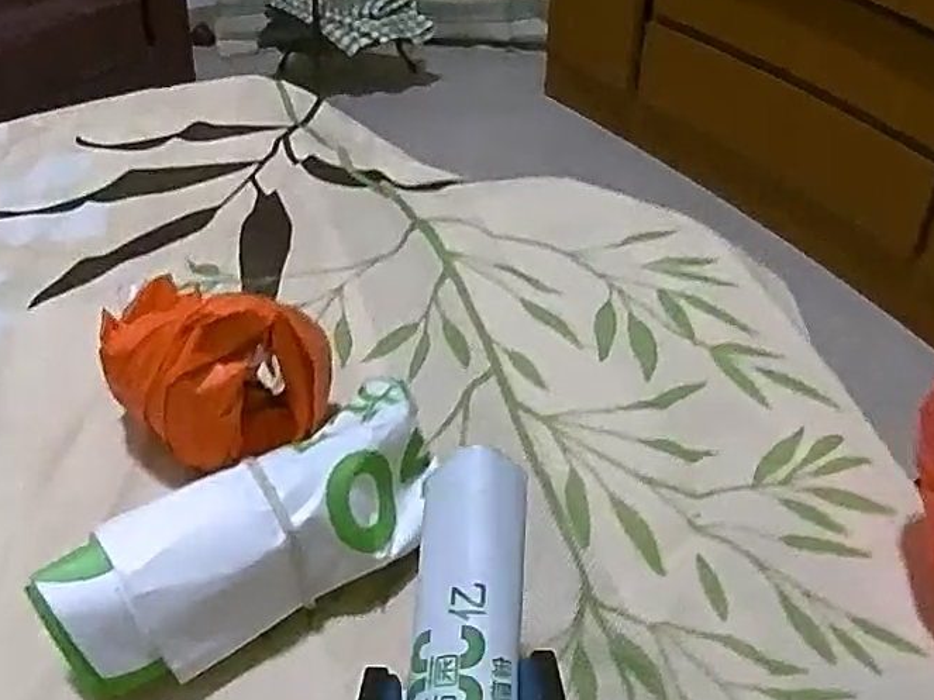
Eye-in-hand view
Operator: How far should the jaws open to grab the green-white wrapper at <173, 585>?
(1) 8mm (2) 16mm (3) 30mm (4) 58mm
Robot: 3
